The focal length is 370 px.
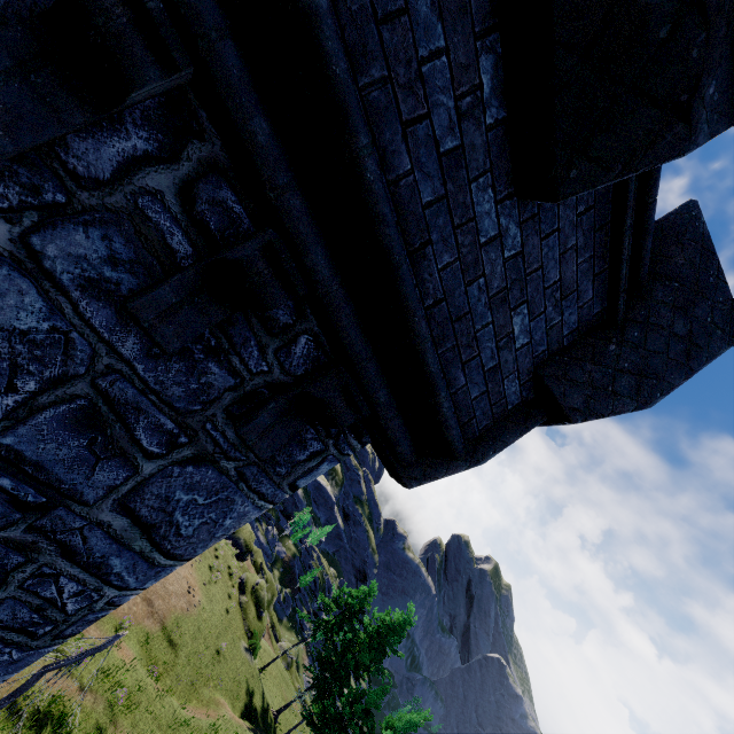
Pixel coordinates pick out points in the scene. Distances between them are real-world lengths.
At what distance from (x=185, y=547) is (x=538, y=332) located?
321 centimetres

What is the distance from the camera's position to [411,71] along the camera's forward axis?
1.59m

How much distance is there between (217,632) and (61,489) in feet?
113

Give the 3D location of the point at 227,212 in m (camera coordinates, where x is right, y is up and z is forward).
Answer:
(-0.75, 0.83, 1.97)

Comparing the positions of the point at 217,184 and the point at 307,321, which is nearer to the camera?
the point at 217,184

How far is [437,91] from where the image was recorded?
5.49ft

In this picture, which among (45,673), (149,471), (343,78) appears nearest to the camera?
(343,78)

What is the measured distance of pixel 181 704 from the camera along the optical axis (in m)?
21.0

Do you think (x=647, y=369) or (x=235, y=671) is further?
(x=235, y=671)

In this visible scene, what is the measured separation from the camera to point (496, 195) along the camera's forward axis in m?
2.06

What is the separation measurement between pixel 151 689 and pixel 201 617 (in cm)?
930

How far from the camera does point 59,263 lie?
1.76 m

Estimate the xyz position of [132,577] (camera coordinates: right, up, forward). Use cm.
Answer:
(-179, -161, 281)

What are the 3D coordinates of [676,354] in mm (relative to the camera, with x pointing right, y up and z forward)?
(2546, 99, 3023)

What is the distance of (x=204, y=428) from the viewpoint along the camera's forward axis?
8.18 feet

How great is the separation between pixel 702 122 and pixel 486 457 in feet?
7.75

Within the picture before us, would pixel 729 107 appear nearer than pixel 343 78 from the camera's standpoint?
No

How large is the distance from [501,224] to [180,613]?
33.0m

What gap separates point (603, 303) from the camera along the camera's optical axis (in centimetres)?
295

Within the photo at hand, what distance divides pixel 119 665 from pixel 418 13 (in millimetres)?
26121

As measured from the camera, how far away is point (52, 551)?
243 centimetres

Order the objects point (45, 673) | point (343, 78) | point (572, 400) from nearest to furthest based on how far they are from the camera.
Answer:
point (343, 78), point (572, 400), point (45, 673)

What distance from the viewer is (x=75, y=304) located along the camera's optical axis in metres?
1.87
